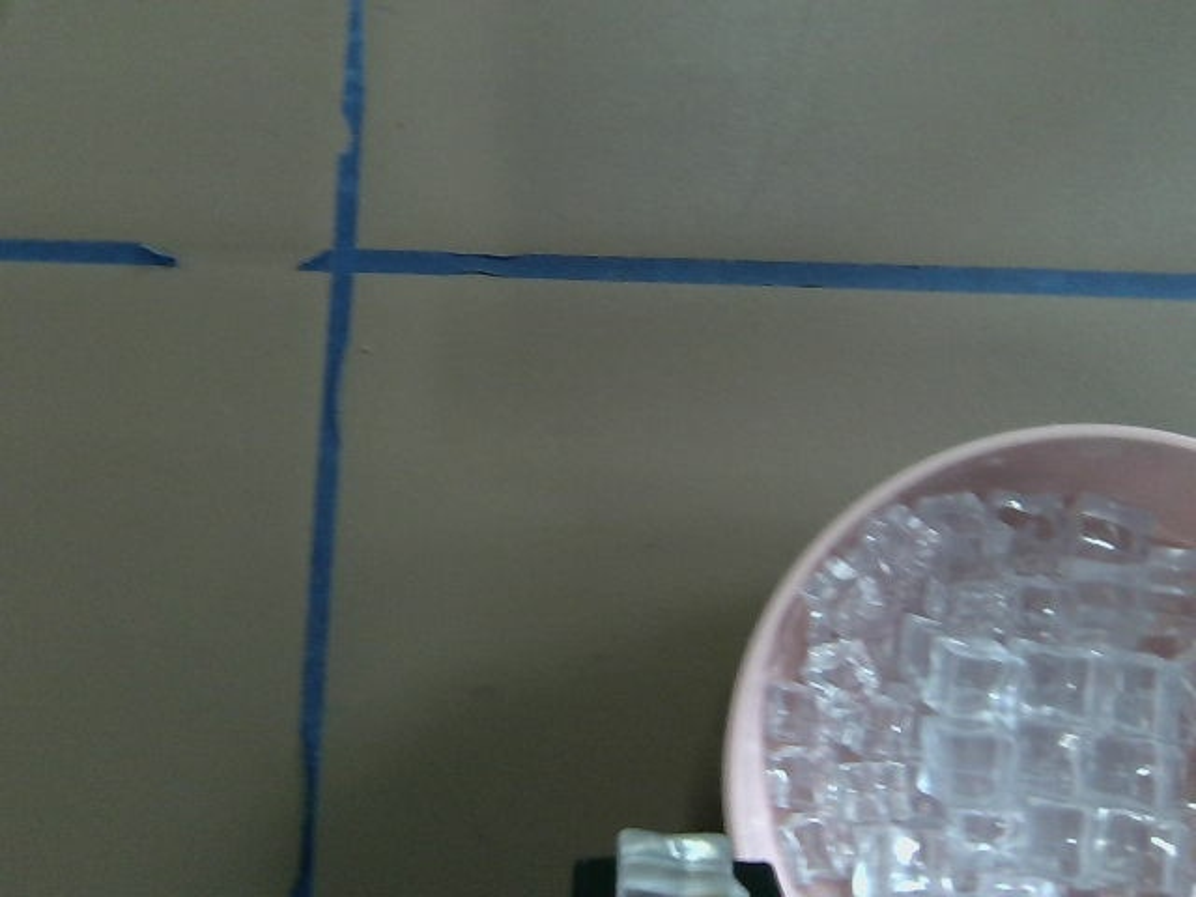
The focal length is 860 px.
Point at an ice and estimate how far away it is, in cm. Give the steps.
Pixel: (974, 671)
Endpoints: (929, 671), (1016, 684)
Size in the image = √((1016 - 929)² + (684 - 671)²) = 88 px
Physical size ≈ 2.8 cm
Distance = focal length × physical size / size in the image = 860 × 2.8 / 88 = 27.4 cm
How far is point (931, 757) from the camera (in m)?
0.292
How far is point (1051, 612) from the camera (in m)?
0.290
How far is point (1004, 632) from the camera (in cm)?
29.2
